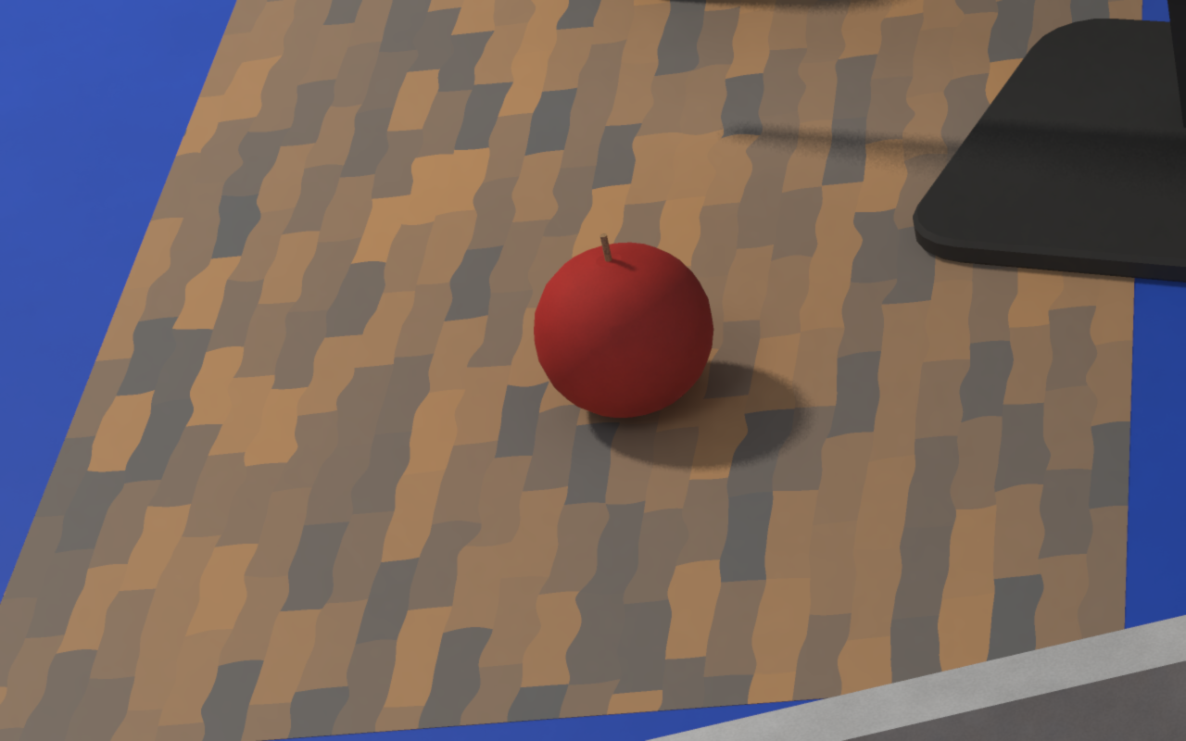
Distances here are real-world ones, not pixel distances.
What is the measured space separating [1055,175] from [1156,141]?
0.041m

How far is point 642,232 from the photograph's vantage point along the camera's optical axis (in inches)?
65.05

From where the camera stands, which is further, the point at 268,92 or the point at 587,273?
the point at 268,92

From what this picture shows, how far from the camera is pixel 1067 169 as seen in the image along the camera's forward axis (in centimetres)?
161.4

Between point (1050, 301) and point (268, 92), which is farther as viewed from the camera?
point (268, 92)

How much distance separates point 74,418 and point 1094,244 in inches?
15.09

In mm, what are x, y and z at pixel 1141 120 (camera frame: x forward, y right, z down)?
(1634, 207, -94)

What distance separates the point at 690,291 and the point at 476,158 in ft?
0.742

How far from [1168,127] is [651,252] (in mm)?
224

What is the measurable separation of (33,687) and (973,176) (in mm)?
408

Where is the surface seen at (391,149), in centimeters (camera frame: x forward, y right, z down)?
(174.5, -8.1, -8.9)

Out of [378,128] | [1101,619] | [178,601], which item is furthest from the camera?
[378,128]

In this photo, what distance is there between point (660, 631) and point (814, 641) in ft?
0.178

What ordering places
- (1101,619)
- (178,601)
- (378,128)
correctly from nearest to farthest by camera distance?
(1101,619) → (178,601) → (378,128)

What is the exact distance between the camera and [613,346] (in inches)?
59.34

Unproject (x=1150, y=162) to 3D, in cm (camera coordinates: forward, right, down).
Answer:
(160.7, 20.7, -7.7)

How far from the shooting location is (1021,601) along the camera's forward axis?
140.8cm

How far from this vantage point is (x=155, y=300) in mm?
1678

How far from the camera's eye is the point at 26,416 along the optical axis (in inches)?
63.88

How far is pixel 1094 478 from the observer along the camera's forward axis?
1459 mm

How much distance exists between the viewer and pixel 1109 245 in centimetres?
156.3

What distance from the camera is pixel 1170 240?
155.9 cm

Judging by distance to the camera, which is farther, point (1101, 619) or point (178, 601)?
point (178, 601)
